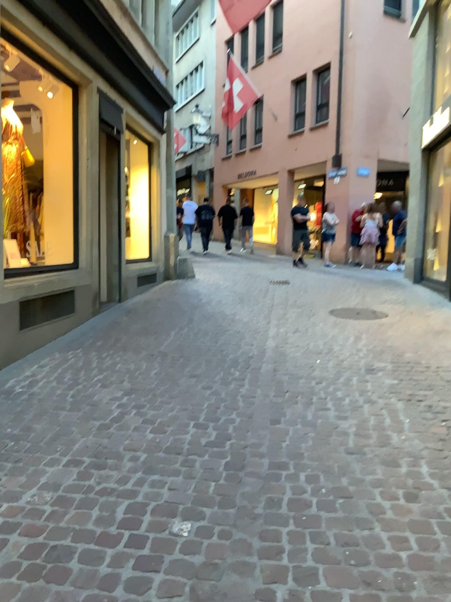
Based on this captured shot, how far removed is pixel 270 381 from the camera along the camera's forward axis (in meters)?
3.66

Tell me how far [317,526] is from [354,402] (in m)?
1.37

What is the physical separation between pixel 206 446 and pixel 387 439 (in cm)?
98

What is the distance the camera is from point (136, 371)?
12.5 ft

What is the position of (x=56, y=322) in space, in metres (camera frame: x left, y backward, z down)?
(1.59, -4.75, 0.26)

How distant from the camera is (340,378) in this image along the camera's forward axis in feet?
12.1

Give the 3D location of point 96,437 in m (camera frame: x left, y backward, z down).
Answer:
(0.69, -2.70, 0.77)

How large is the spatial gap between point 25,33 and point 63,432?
3.17 metres

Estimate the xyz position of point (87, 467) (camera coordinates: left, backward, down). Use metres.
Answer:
(0.66, -2.38, 0.83)

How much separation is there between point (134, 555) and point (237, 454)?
86cm

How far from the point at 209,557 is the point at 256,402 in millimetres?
1505

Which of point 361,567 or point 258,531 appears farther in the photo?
point 258,531

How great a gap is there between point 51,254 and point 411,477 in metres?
3.81

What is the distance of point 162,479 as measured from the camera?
2.30 m

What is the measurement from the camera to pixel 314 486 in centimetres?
225

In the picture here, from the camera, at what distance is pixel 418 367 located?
154 inches

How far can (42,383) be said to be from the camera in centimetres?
349

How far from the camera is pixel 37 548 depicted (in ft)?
5.99

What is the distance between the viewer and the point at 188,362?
4.08 m
